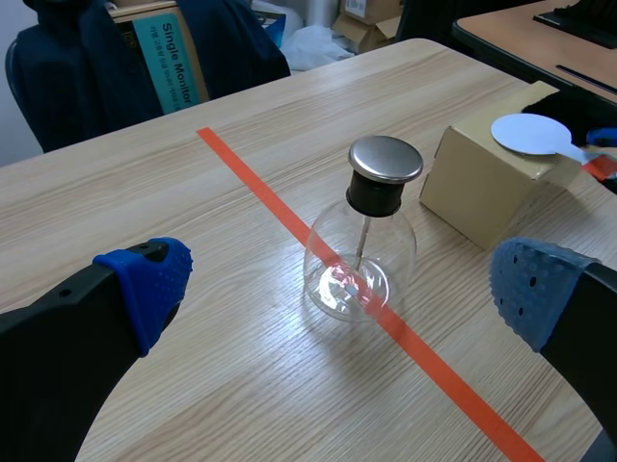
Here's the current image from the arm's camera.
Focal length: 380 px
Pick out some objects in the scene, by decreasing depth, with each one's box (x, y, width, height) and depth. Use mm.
- white plastic bag: [282, 25, 72, 45]; 2146 mm
- brown cardboard box: [333, 14, 67, 40]; 2134 mm
- brown cardboard box: [110, 0, 99, 114]; 535 mm
- dark blue jacket: [13, 0, 276, 152]; 513 mm
- brown cardboard box: [420, 83, 160, 166]; 364 mm
- white round paddle: [492, 114, 107, 51]; 351 mm
- orange tape strip: [198, 128, 346, 334]; 283 mm

